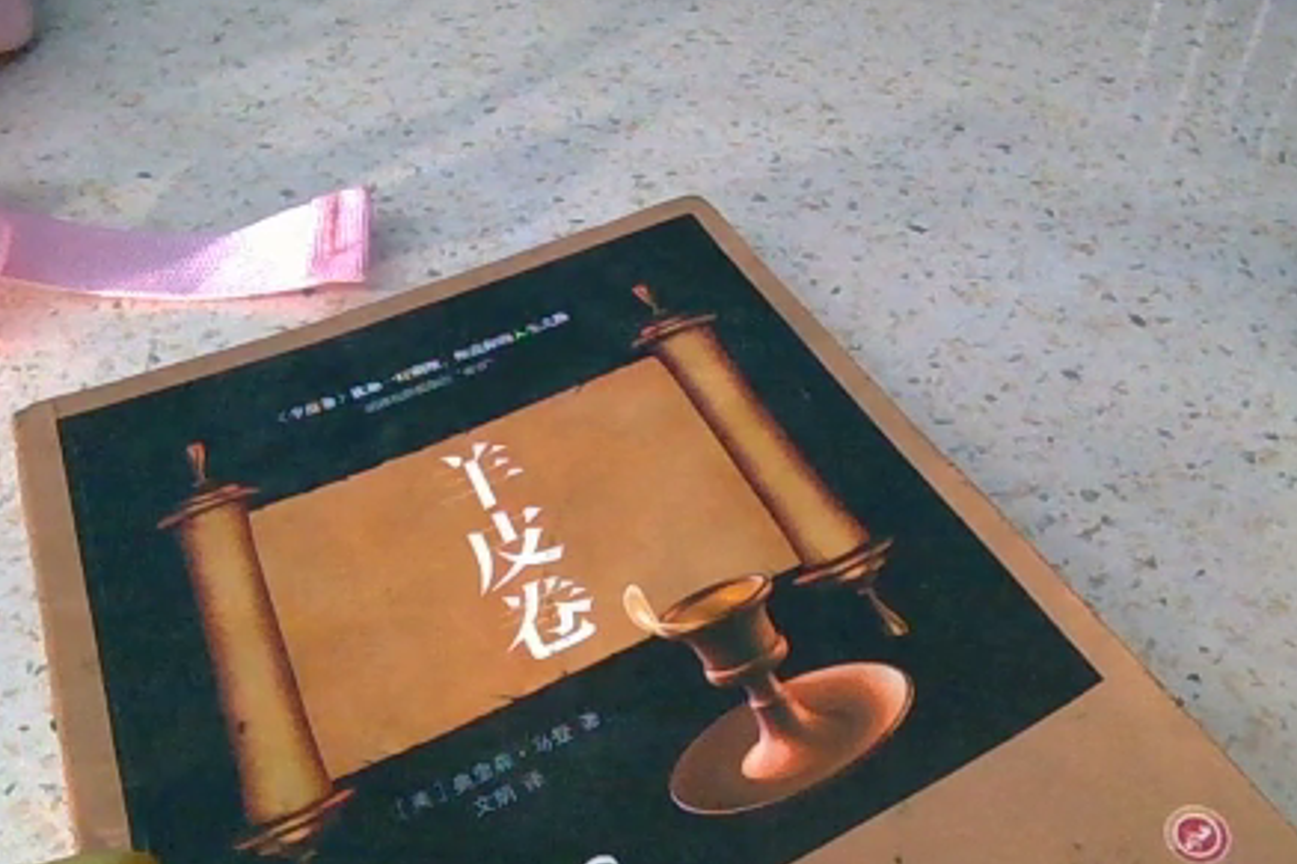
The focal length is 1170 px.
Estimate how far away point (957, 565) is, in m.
0.185
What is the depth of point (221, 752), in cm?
17.3
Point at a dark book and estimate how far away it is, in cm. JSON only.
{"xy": [583, 740], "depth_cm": 17.2}
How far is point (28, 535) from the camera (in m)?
0.217
